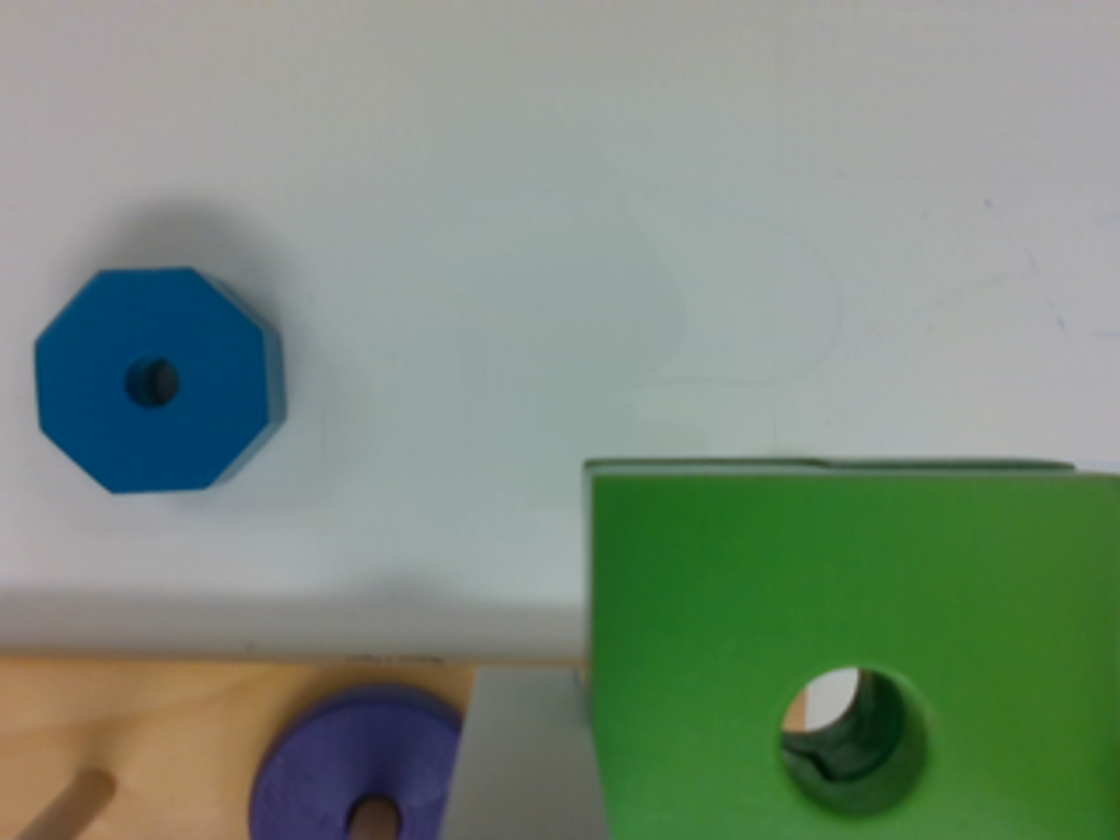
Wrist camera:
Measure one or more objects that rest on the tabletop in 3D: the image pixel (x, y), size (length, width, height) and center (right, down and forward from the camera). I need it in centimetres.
blue octagonal block: [148, 379]; [7.1, 6.8, 2.8]; [-12.6, -1.3, 35.0] cm

